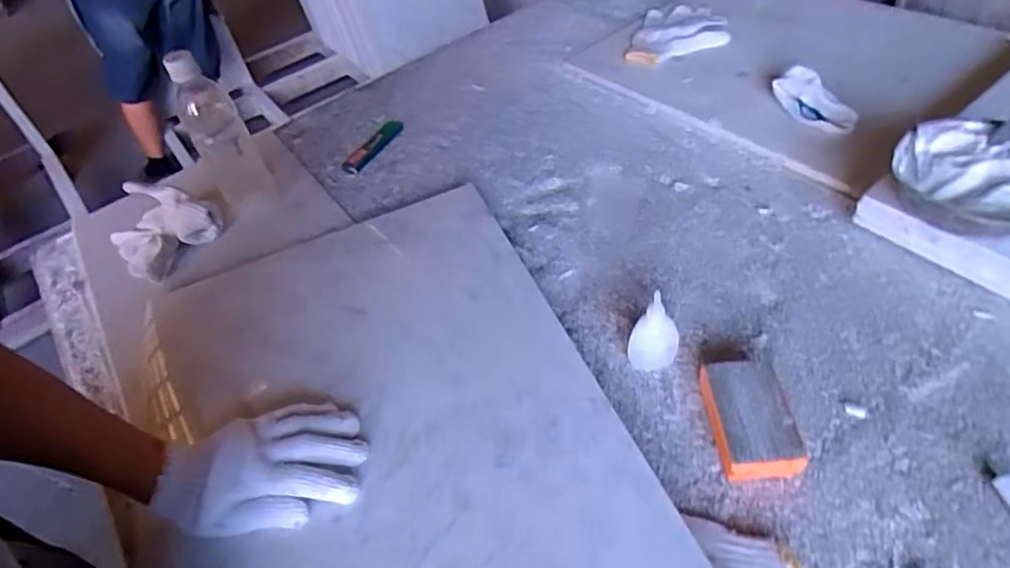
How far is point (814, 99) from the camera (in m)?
0.738
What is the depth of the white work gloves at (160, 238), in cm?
74.7
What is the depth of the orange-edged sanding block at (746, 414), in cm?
49.9
